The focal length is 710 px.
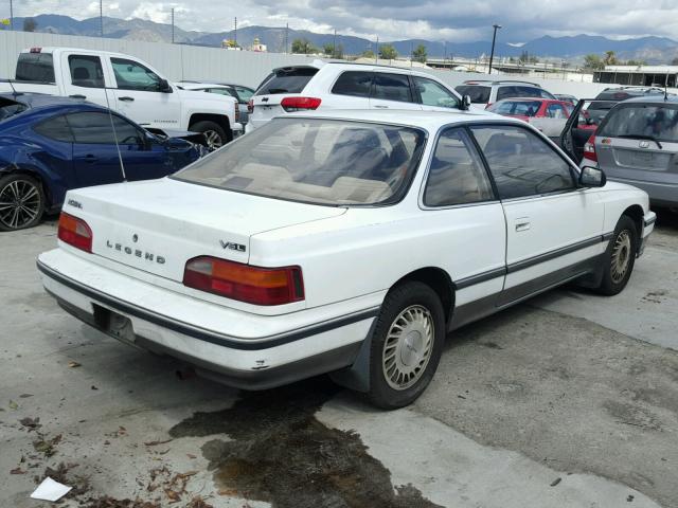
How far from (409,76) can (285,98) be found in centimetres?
198

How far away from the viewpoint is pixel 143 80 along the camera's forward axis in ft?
38.3

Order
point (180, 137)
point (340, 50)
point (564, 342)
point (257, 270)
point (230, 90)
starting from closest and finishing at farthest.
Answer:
point (257, 270), point (564, 342), point (180, 137), point (230, 90), point (340, 50)

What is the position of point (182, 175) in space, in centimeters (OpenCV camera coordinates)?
(-96, -48, 435)

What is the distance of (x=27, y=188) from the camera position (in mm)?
7551

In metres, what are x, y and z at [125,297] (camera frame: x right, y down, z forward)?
(-1.03, 0.21, 3.41)

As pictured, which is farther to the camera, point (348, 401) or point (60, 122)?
point (60, 122)

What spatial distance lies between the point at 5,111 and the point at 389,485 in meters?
6.93

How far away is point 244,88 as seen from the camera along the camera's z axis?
20312 millimetres

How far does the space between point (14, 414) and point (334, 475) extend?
1682 millimetres

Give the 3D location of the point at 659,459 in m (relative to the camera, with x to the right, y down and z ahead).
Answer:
(1.55, 1.00, 3.43)

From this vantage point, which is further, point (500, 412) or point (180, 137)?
point (180, 137)

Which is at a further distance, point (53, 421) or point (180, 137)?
point (180, 137)

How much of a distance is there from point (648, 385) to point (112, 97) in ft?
30.7

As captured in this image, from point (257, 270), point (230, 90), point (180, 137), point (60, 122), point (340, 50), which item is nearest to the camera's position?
point (257, 270)

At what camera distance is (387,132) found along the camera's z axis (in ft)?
13.5

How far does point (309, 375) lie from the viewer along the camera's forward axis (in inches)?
129

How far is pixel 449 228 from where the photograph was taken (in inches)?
155

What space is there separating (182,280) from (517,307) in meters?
3.25

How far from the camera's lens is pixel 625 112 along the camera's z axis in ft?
29.5

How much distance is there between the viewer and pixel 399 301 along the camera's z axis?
11.9 feet

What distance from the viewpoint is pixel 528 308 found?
5.69m

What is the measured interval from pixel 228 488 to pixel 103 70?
31.4ft
